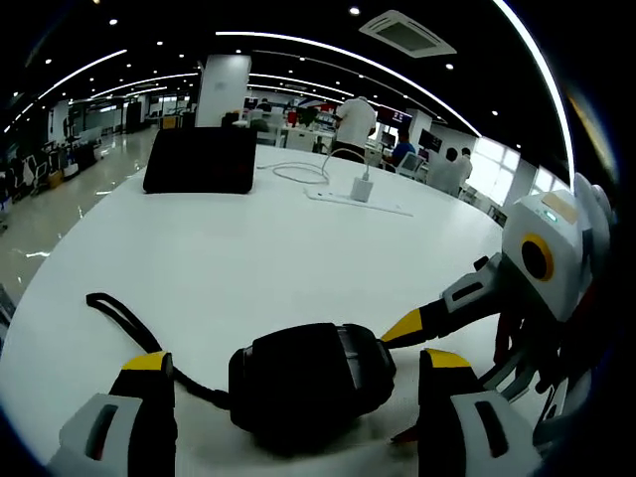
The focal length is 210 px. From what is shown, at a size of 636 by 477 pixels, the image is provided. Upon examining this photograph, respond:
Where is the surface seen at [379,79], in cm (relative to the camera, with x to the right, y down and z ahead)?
(188.3, -437.2, 376.9)

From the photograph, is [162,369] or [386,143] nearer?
[162,369]

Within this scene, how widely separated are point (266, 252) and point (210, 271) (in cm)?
7.4

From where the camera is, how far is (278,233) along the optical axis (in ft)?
0.969

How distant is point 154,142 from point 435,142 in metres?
4.905

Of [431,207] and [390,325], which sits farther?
[431,207]

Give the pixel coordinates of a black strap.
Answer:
[126,324]

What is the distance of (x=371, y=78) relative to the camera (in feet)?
12.418

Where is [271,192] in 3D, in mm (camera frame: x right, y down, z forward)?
(-67, -123, 415)

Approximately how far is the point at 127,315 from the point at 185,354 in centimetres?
6.1

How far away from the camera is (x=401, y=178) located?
3.298 feet

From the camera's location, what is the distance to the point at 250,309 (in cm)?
18.4

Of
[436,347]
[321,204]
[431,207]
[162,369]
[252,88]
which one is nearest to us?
[162,369]

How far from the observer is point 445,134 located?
479.6cm

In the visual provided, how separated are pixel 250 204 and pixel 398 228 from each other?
299 millimetres

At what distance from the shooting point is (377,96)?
4.993 metres

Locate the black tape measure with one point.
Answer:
(310, 383)

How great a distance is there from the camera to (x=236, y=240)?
0.261 m

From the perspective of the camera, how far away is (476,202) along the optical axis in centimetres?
391.2
